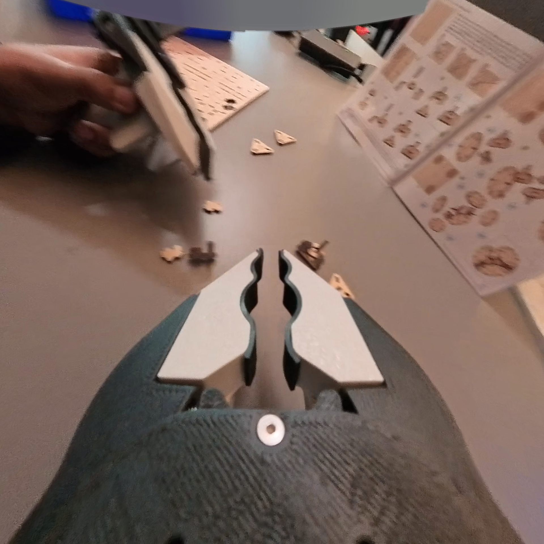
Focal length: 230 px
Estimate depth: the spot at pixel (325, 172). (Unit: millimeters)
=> 307 millimeters
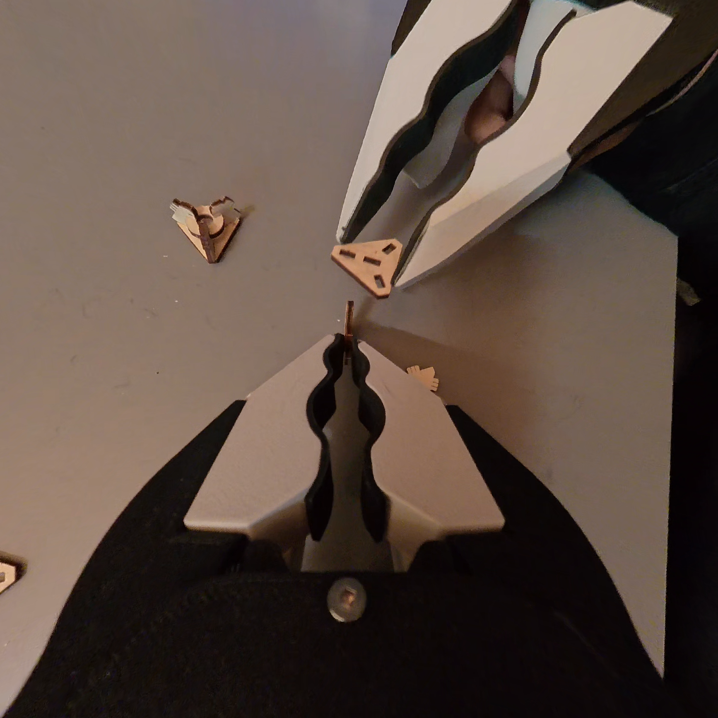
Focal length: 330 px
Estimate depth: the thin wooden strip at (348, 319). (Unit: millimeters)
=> 150 millimeters
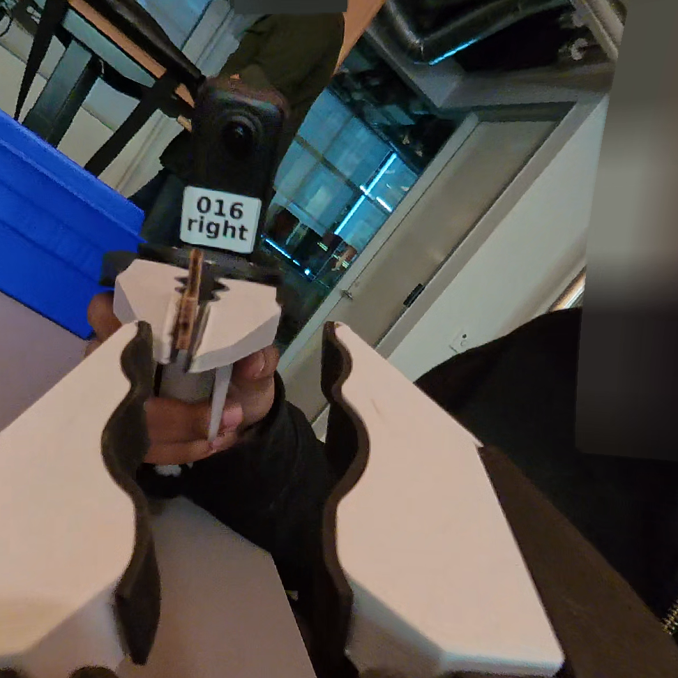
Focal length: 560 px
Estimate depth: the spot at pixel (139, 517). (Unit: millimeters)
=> 75 millimeters
